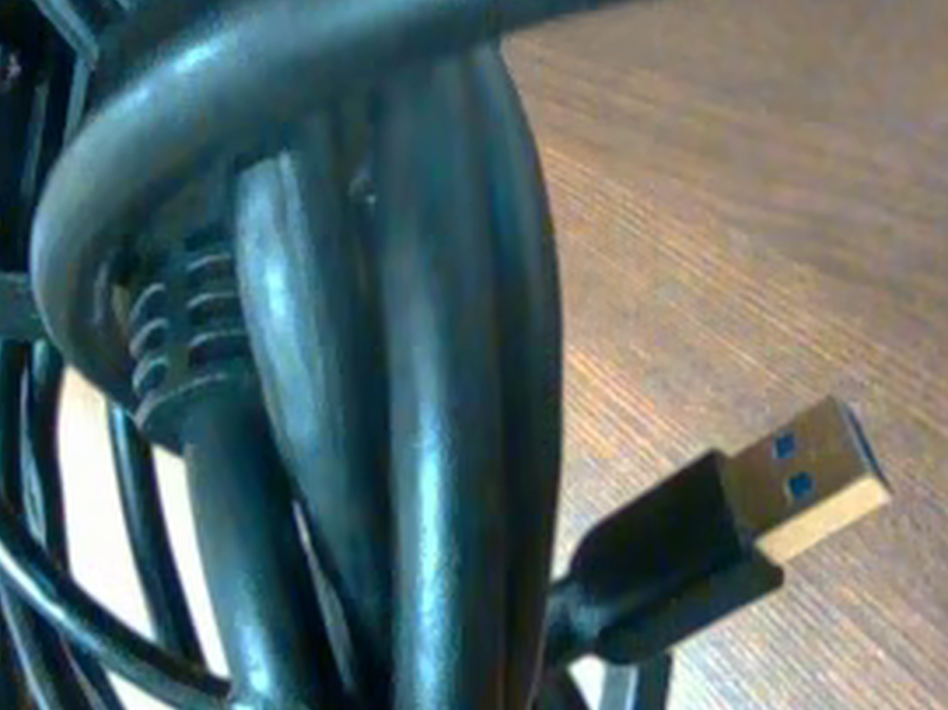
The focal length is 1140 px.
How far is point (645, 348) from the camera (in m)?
0.327
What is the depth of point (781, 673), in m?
0.247
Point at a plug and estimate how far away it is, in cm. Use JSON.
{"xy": [683, 554], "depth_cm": 12.4}
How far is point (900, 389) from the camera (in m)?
0.261
